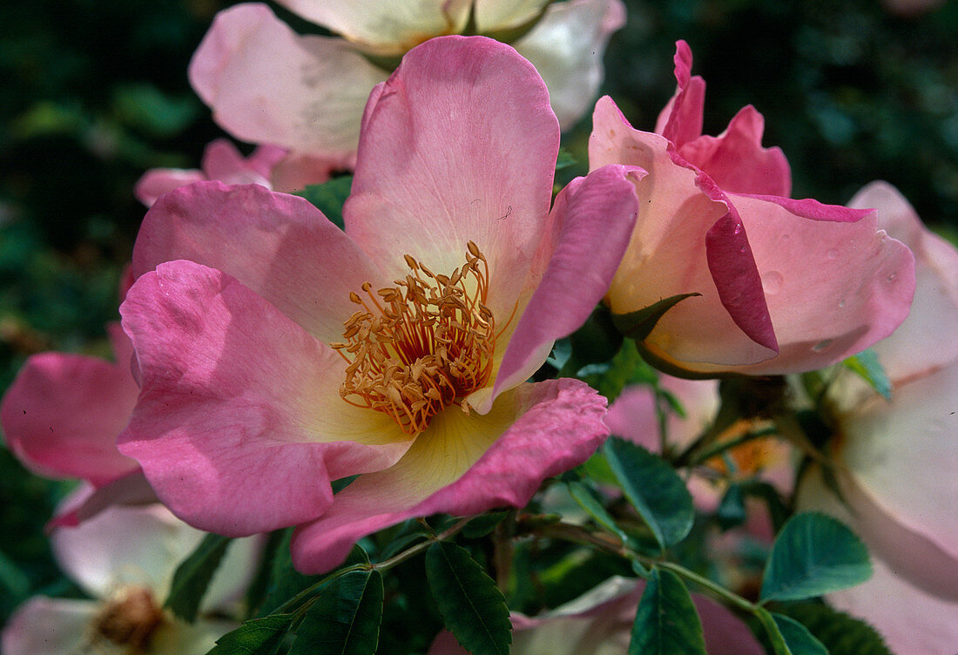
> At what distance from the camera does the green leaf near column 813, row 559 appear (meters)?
0.192 m.
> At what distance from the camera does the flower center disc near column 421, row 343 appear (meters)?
0.188 m.
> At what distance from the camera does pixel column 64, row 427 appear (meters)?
0.215 m.
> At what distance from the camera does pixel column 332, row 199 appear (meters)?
0.197 m.
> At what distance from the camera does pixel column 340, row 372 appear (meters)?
0.183 m.
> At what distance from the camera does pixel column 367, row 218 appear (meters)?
0.180 m.
